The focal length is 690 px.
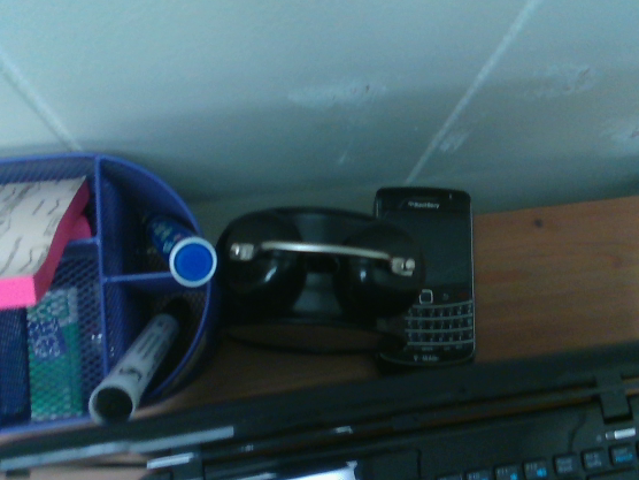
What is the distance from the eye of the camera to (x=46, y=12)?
0.210m

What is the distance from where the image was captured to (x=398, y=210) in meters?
0.405

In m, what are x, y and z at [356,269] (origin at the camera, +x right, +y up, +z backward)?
(0.016, -0.013, -0.297)

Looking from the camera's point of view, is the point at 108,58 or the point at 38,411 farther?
the point at 38,411

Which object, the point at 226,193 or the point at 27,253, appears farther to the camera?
the point at 226,193

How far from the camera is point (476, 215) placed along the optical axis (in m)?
0.422

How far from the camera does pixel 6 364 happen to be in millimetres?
352

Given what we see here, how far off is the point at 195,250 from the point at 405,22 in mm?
114

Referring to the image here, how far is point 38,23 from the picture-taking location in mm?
216

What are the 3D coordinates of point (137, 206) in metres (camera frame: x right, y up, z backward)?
(-0.097, 0.018, -0.374)

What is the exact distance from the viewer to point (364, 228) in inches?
12.29

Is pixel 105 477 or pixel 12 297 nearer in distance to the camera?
pixel 12 297

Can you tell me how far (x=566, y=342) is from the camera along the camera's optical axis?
41.5 cm

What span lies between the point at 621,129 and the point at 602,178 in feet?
0.385

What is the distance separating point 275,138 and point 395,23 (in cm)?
10.9

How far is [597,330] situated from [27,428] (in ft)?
1.048

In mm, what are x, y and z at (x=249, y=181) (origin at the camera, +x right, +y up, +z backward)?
(-40, 34, -399)

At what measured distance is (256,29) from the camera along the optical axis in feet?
0.770

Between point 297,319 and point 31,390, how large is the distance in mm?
156

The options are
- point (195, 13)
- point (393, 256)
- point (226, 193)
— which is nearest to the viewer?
point (195, 13)

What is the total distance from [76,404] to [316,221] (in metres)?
0.162

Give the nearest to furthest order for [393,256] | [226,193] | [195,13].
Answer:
[195,13], [393,256], [226,193]

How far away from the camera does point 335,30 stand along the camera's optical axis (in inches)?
9.50
